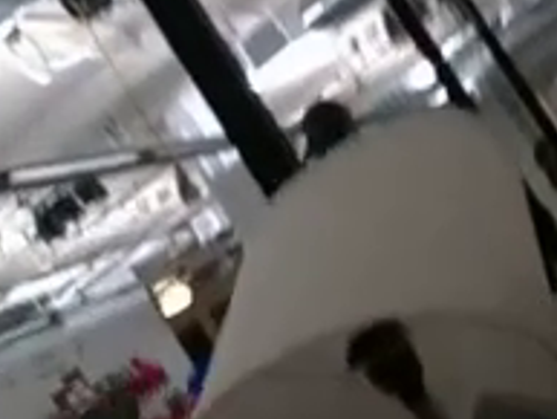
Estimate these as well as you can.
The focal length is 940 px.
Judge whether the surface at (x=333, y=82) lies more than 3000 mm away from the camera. Yep.
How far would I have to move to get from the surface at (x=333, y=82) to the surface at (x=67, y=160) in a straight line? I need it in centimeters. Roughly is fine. Around 148 cm, point to point.
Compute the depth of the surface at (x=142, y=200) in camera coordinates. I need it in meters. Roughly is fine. Looks like 5.25 m.
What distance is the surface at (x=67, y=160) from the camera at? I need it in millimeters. Close to 4637 mm.
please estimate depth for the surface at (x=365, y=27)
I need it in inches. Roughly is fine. 204 in, roughly.
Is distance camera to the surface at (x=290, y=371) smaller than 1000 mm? Yep.
